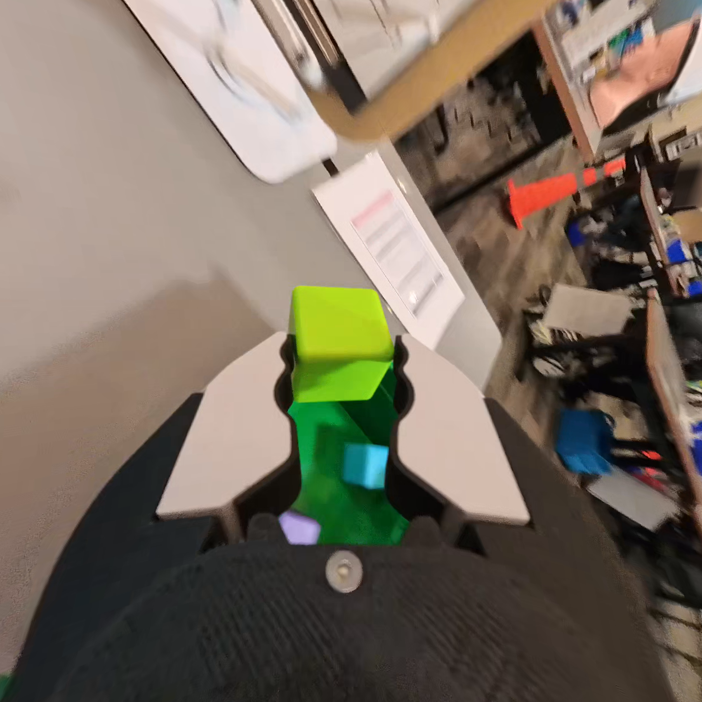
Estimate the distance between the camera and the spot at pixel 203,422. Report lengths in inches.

3.2

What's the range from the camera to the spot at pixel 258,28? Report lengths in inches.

15.0

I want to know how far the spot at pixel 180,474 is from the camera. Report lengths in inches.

2.7

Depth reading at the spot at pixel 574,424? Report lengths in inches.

97.2

